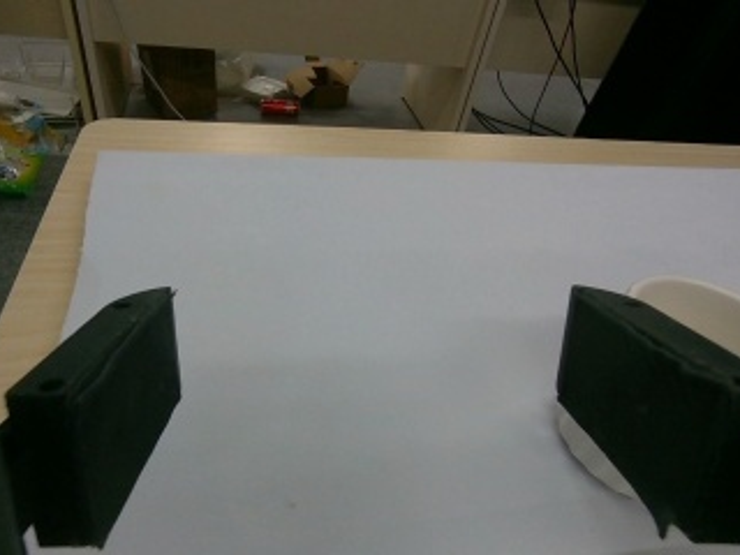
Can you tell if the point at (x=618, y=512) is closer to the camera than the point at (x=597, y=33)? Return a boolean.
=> True
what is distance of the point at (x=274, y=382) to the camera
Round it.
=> 22 centimetres
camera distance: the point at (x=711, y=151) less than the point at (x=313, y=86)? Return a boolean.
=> True
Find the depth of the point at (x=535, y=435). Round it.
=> 22 centimetres
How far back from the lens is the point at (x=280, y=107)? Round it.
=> 193 centimetres
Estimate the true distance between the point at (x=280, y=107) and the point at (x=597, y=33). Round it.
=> 110 centimetres
